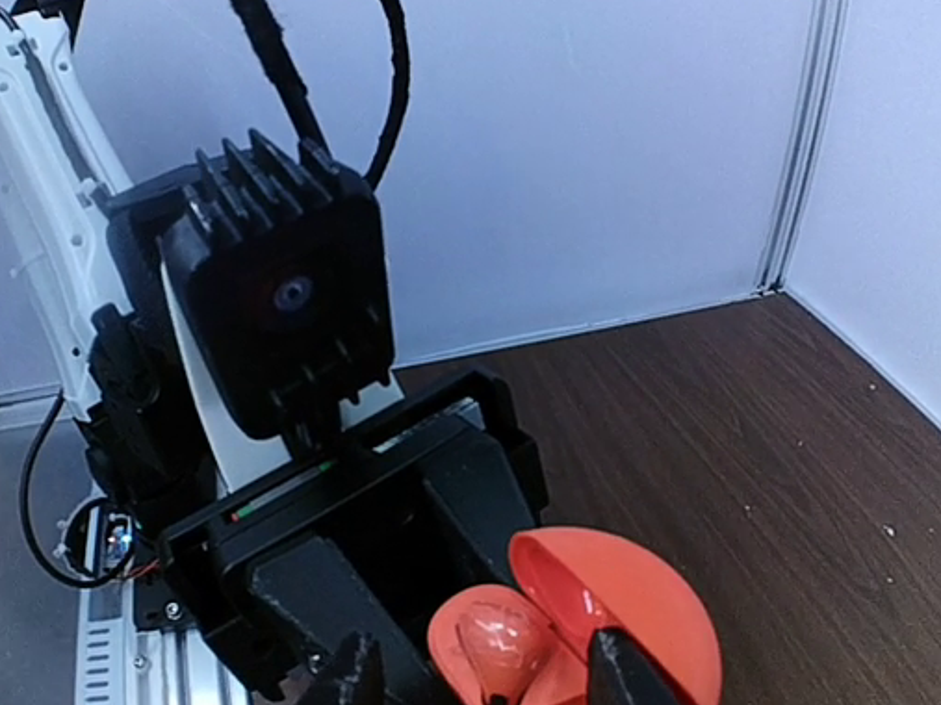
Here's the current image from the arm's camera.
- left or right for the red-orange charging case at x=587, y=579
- right
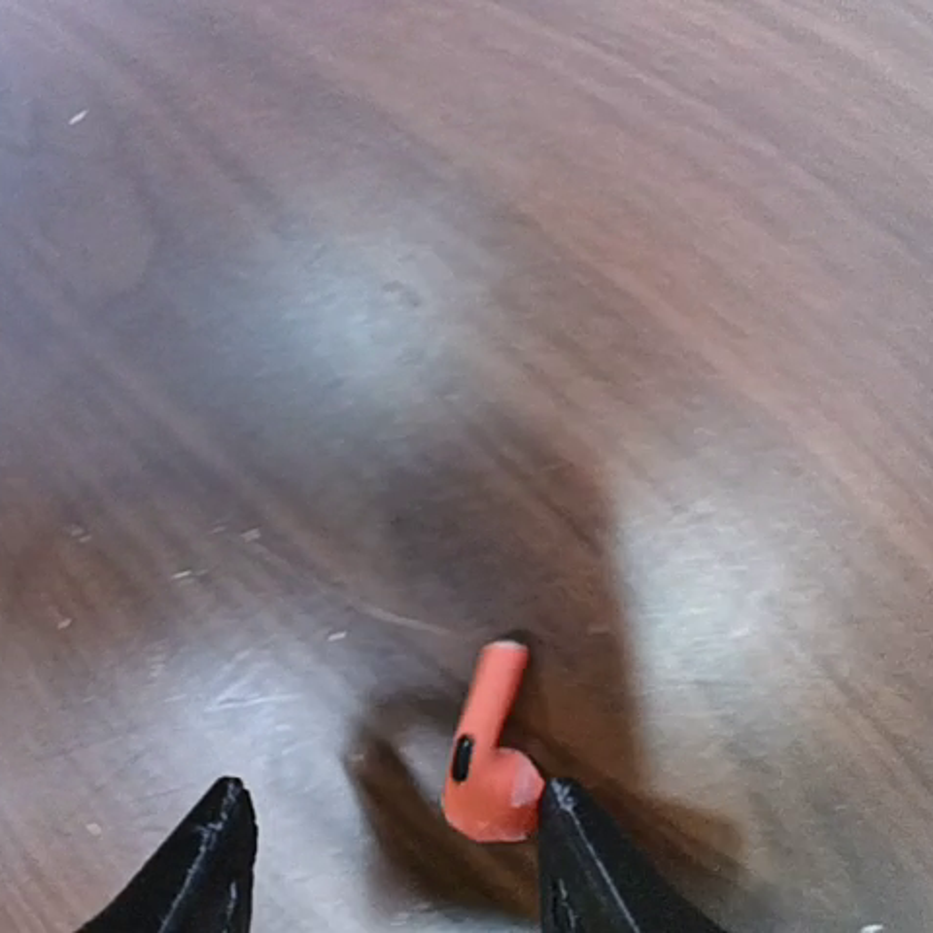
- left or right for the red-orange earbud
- right
